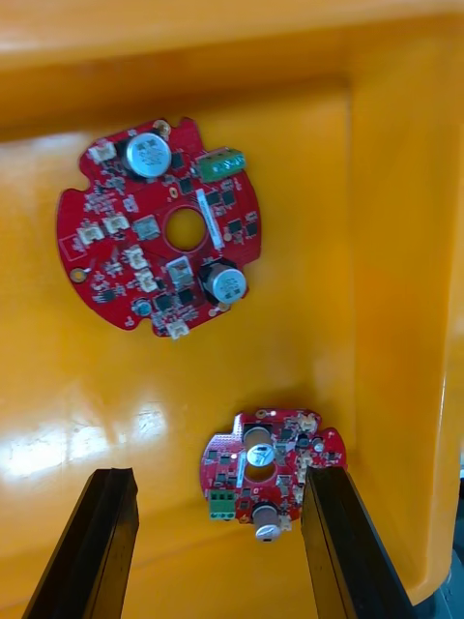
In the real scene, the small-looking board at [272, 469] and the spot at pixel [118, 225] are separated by 17 cm, point to point.
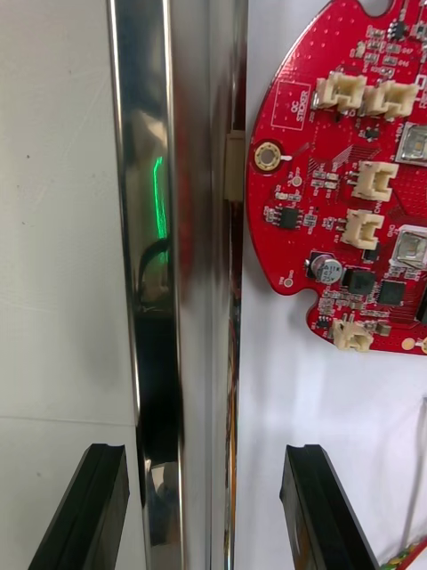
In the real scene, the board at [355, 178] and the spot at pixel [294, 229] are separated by 2 cm, point to point.
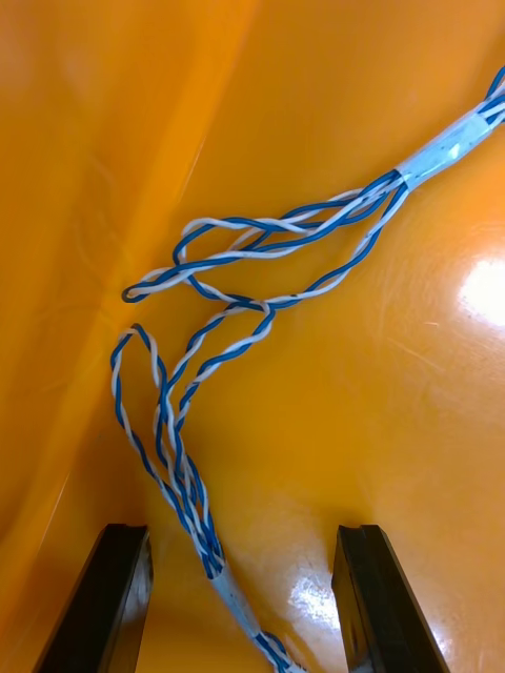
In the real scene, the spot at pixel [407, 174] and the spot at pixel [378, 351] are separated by 4 cm, point to point.
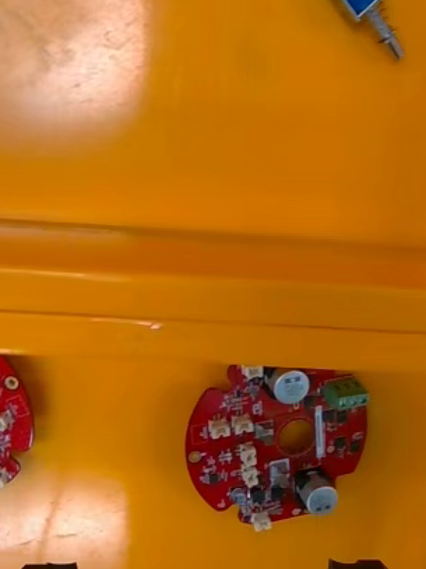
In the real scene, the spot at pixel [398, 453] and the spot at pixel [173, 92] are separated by 20 cm, point to point.
